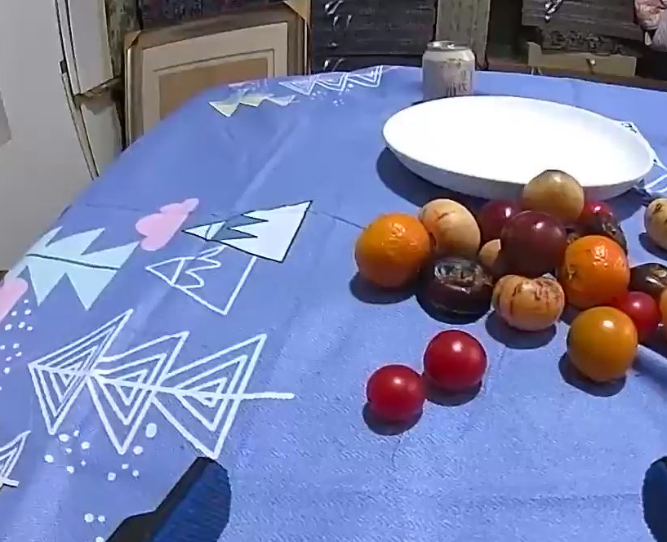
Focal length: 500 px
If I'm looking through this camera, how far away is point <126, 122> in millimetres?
1601 millimeters.
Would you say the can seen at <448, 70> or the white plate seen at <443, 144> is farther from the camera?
The can.
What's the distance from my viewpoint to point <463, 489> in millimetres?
194 millimeters.
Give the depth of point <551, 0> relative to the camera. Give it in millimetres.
1253 millimeters.
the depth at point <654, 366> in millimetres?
220 millimeters.
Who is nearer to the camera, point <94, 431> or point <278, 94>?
Point <94, 431>.
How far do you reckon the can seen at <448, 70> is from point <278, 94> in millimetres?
278 millimeters.
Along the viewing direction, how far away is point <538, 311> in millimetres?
248 millimeters.
